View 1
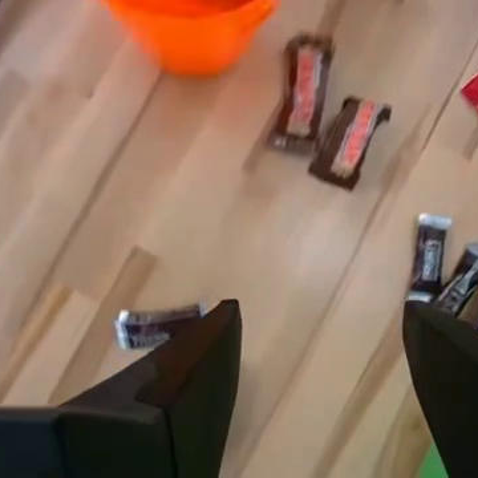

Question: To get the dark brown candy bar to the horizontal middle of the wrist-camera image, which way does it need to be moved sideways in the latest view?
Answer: left

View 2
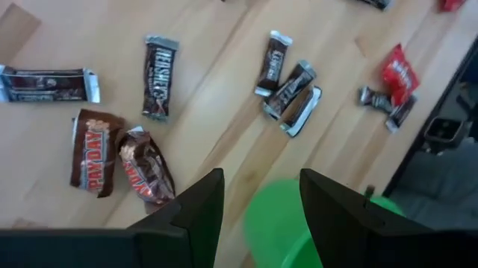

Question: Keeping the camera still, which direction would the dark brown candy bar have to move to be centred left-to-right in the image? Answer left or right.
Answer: right

